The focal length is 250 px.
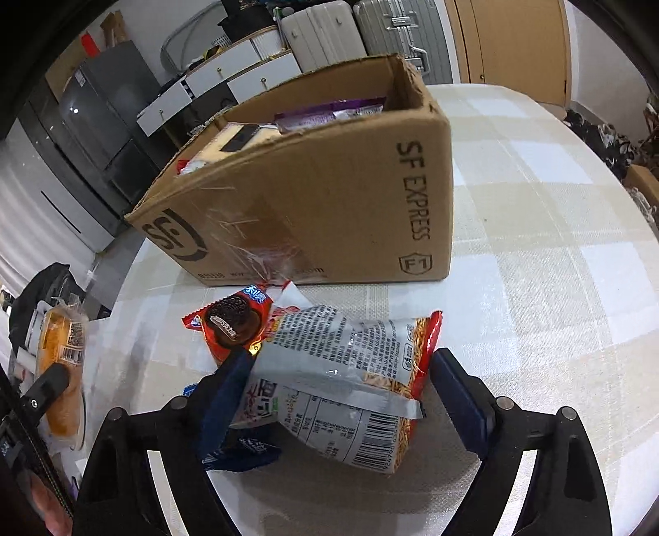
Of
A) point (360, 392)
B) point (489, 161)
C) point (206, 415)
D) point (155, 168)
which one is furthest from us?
point (155, 168)

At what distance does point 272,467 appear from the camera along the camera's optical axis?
0.419 feet

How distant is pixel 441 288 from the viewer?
15.8cm

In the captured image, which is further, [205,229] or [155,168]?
[155,168]

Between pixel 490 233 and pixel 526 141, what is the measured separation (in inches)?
7.25

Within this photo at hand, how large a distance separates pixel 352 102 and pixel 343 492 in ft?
0.839

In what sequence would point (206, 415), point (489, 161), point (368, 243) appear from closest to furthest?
point (206, 415) → point (368, 243) → point (489, 161)

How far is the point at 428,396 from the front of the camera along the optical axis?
0.126 m

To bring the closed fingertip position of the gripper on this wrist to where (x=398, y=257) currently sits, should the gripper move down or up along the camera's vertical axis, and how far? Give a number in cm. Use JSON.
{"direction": "up", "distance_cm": 5.3}

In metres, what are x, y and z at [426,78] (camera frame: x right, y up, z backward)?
(0.479, 1.172, -1.010)

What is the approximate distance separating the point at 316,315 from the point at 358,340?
0.073 feet

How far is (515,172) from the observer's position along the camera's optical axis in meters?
0.190

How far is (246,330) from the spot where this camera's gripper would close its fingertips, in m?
0.062

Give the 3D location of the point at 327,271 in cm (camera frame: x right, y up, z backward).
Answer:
(-0.9, 1.0, -16.7)

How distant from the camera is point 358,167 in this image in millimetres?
93

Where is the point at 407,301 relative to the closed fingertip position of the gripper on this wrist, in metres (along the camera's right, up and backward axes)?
(0.042, 0.026, -0.032)

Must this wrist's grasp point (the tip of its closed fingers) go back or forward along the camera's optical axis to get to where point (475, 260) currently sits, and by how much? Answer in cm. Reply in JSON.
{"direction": "forward", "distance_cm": 3.1}

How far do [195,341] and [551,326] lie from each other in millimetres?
289

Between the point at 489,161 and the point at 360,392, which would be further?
the point at 489,161

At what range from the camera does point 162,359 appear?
0.212 meters

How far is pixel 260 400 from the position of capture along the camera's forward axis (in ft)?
0.307

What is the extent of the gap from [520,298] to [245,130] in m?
0.247

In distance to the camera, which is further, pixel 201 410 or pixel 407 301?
pixel 407 301

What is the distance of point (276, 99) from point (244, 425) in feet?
0.916

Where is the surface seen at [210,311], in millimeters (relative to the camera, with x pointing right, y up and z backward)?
(-88, -17, -154)

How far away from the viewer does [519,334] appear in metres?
0.126

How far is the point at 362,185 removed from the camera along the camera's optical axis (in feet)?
0.331
